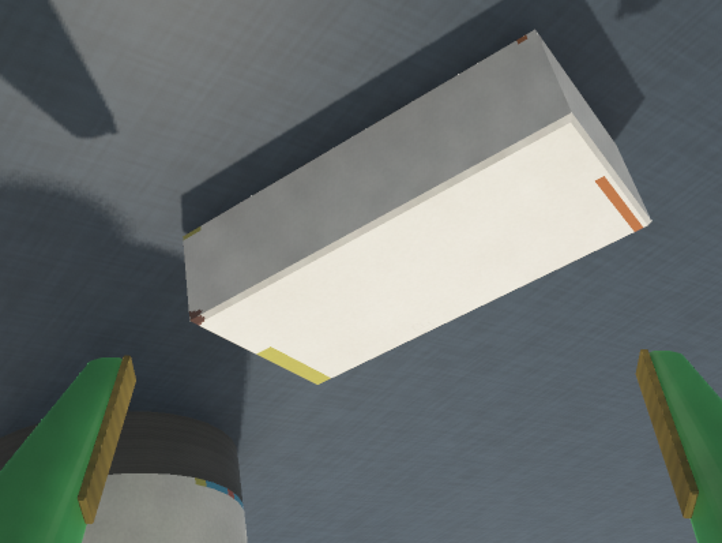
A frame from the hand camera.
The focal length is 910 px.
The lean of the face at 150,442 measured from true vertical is 0°.
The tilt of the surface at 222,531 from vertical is 0°.
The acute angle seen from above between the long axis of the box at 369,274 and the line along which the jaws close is 32°.
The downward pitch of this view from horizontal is 33°.
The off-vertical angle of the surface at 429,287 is 90°.
